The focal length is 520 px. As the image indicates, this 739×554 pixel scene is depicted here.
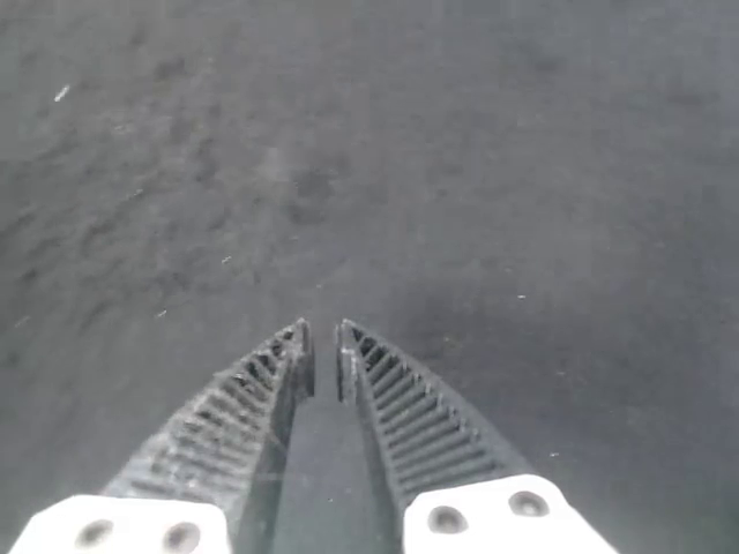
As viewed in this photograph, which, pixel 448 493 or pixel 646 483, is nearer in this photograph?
pixel 448 493

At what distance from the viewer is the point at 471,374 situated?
0.524ft

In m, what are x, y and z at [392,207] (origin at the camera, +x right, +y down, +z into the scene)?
(0.009, -0.020, 0.171)

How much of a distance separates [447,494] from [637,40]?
0.560 ft

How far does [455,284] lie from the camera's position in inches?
6.51

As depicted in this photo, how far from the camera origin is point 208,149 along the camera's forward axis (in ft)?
0.577

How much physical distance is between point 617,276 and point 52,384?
0.178 m

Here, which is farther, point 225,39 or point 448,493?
point 225,39

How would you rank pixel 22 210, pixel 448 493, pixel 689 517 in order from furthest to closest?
pixel 22 210
pixel 689 517
pixel 448 493

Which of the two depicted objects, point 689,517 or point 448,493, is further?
point 689,517

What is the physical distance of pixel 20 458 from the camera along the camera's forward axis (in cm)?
15.9

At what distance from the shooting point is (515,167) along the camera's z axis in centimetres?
17.2

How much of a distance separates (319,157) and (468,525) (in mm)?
128

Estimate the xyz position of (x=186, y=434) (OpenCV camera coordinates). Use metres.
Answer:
(-0.031, 0.029, 0.092)

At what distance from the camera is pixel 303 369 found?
12.1cm

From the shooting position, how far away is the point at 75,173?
0.175 metres

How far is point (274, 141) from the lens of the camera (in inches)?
6.92

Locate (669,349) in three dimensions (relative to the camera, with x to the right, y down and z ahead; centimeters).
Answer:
(9.3, 2.4, 16.0)

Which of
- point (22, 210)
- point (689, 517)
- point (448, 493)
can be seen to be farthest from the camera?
point (22, 210)

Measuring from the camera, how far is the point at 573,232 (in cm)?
16.7

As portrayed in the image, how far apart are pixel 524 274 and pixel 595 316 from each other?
0.081 ft

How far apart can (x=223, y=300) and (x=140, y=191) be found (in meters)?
0.047

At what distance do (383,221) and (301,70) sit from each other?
0.060 metres
